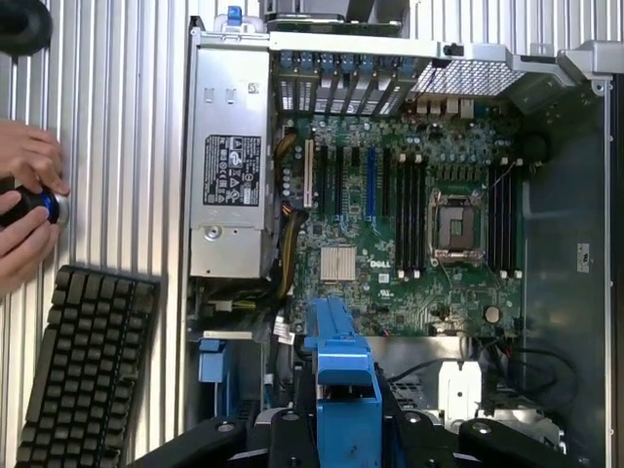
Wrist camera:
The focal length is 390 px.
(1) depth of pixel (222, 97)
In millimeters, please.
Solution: 348 mm.
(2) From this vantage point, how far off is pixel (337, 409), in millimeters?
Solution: 104 mm.
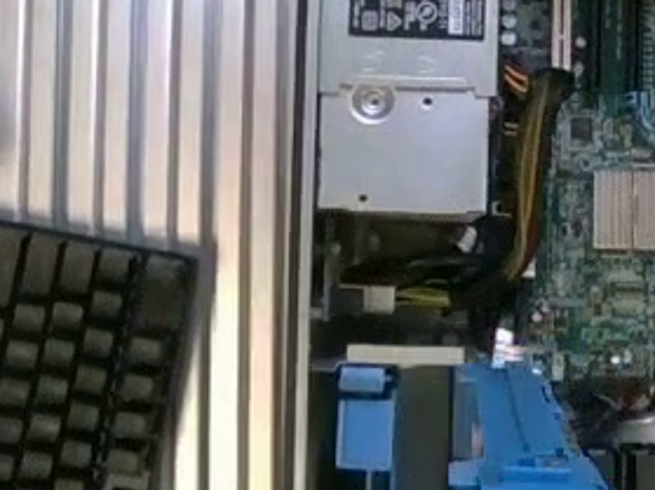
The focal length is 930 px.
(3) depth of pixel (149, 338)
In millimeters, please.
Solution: 484 mm.
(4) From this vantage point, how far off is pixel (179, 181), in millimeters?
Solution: 519 mm.
